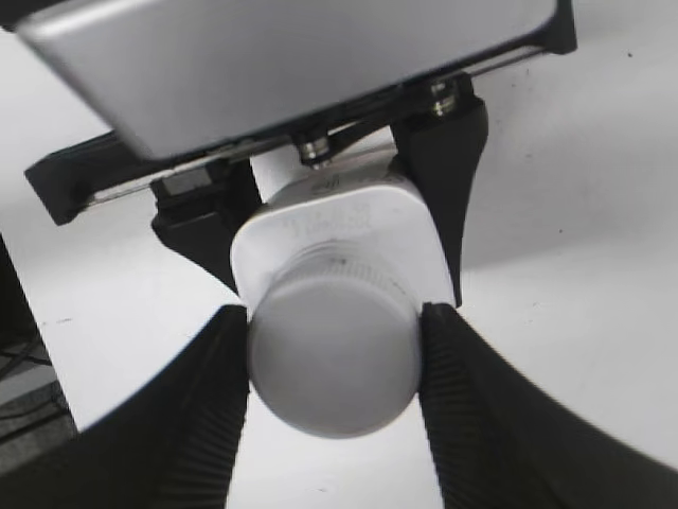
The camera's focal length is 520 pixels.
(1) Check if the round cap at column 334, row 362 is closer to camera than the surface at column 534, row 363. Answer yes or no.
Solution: Yes.
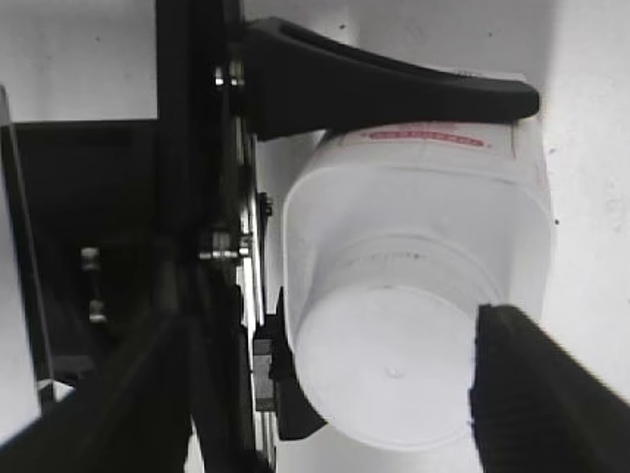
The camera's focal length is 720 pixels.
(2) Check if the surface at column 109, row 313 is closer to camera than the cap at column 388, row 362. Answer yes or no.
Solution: No.
